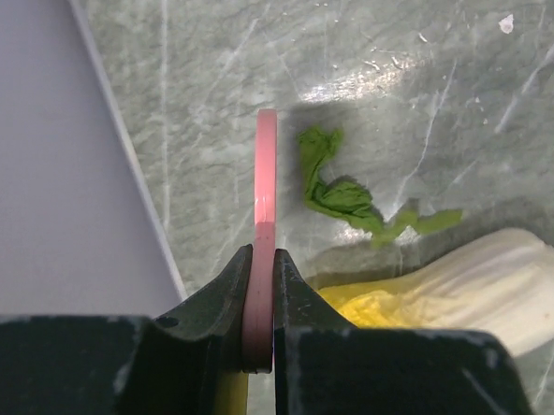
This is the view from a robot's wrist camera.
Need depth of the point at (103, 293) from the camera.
355 mm.
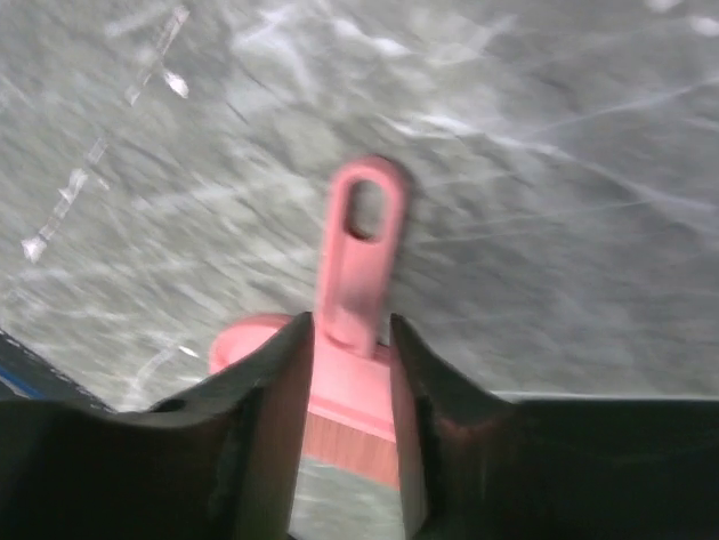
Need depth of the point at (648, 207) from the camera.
111 mm.
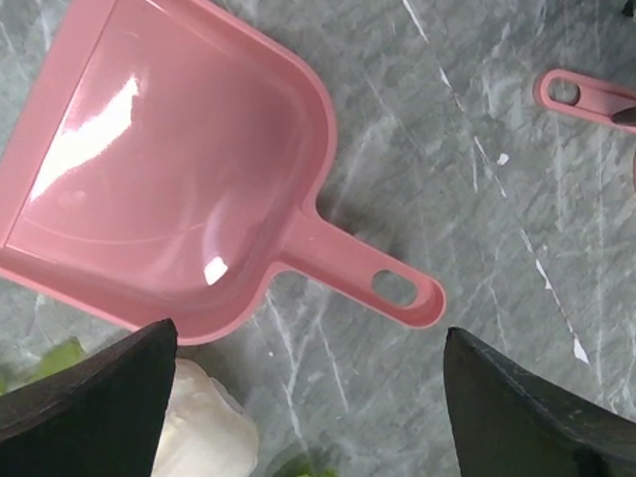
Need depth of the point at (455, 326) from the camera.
316 mm.
